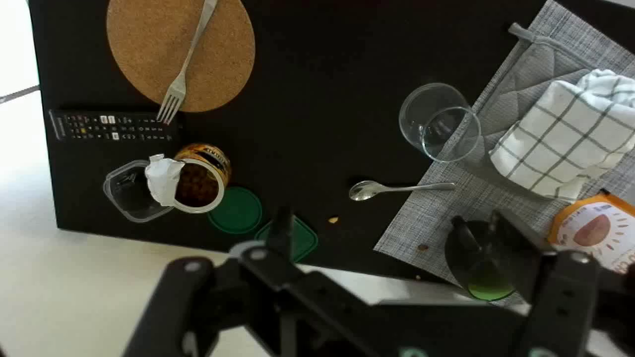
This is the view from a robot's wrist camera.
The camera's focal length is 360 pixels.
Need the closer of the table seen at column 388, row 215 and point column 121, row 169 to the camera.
Point column 121, row 169 sits closer.
